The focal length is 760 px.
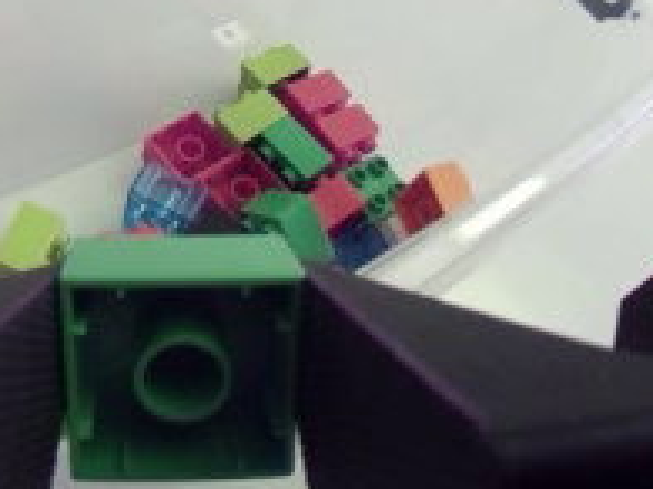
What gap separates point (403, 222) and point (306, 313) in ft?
0.841

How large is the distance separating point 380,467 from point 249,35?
31.6cm

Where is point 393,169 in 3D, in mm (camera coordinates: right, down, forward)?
(34, -37, 384)

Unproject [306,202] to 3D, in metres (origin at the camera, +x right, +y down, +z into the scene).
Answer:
(-0.009, -0.018, 0.332)

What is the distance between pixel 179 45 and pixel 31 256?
11.7 cm

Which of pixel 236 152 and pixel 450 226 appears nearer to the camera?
pixel 450 226

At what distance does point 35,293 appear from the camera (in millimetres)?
82

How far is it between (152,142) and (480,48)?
15.4cm

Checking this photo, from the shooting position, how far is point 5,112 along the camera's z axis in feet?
0.956

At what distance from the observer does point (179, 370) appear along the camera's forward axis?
104mm

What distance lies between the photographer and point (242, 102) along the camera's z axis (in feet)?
1.174

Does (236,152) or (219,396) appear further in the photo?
(236,152)

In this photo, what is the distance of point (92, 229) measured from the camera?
0.341 metres

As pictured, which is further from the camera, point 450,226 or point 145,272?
point 450,226

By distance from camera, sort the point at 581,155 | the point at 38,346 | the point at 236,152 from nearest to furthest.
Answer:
the point at 38,346 < the point at 581,155 < the point at 236,152

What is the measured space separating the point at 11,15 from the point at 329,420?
229 mm

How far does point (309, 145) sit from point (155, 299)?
263 mm

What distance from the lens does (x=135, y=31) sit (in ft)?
1.001

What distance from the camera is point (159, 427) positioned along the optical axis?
0.344 ft

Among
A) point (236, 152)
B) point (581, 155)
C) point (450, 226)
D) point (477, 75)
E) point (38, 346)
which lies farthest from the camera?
point (236, 152)

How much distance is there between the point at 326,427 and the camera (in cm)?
8.8

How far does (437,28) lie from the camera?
33.0 cm

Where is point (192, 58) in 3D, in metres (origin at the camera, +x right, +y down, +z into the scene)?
(-0.063, -0.087, 0.346)
